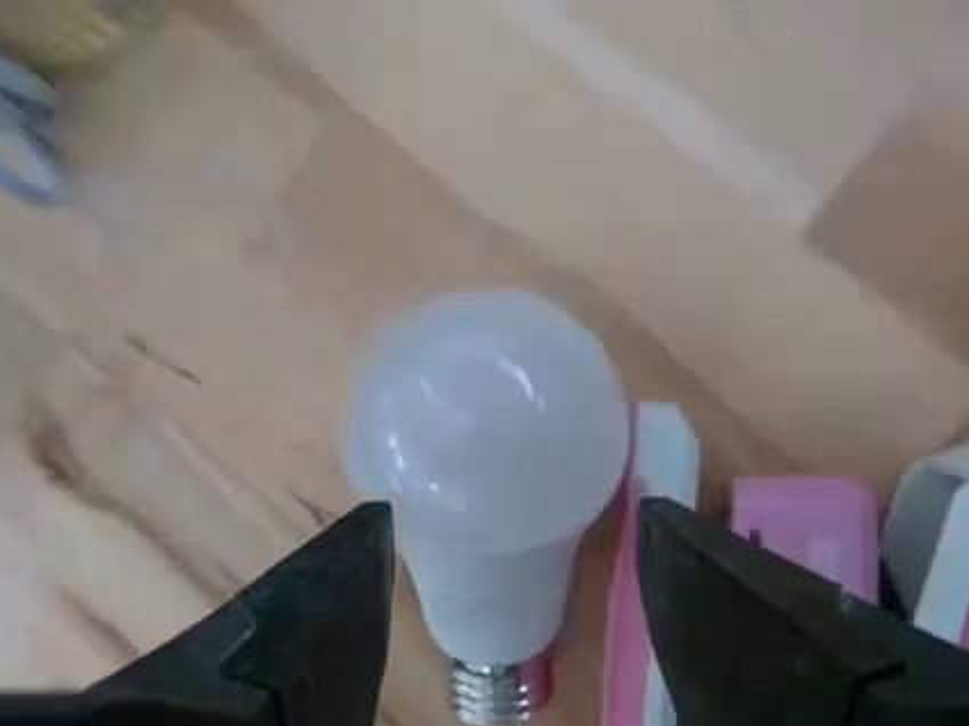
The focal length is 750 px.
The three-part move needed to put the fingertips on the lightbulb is 0.2 inches to the left, 0.4 inches up and 1.0 inches forward.
